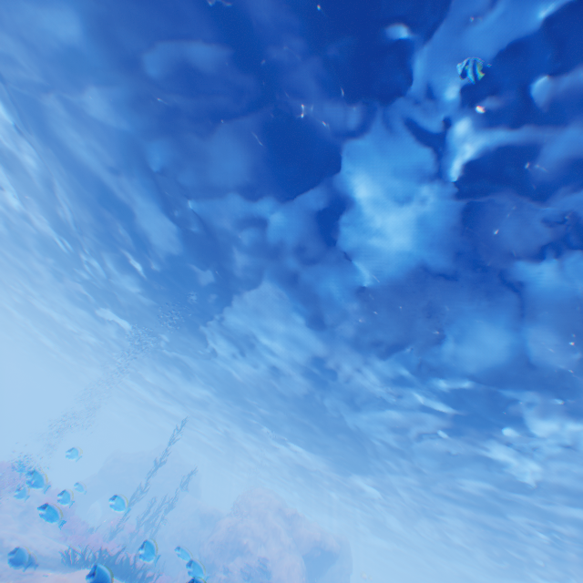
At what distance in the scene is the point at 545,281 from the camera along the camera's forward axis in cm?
738

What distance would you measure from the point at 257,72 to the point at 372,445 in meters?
20.0

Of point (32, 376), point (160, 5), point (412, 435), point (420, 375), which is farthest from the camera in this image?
point (32, 376)

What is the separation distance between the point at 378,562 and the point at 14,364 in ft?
316

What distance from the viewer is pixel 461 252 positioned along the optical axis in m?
7.74

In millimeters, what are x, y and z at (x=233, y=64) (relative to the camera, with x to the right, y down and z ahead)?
(-1365, -5363, 6879)

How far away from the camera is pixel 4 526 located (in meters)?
13.5

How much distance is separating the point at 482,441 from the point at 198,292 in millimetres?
15033

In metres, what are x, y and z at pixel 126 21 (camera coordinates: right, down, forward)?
(-4.09, -6.67, 7.20)

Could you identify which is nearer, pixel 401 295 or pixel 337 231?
pixel 337 231

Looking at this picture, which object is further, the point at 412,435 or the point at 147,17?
the point at 412,435

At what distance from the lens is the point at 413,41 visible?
5.40 meters

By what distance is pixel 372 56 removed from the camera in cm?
577

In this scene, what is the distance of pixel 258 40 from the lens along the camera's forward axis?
20.9 feet

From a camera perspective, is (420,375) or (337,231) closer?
(337,231)

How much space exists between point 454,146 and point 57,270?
23.9 metres

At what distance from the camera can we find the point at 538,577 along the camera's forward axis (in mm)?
22906

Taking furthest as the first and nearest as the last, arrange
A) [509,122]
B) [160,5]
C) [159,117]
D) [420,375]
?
[420,375], [159,117], [160,5], [509,122]

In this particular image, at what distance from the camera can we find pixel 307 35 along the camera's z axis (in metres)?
5.97

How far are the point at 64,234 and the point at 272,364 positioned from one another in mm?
13624

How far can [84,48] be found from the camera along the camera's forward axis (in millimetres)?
8141

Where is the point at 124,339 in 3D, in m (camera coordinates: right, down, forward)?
(-13.98, 4.00, 24.38)

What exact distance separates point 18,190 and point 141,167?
978 cm
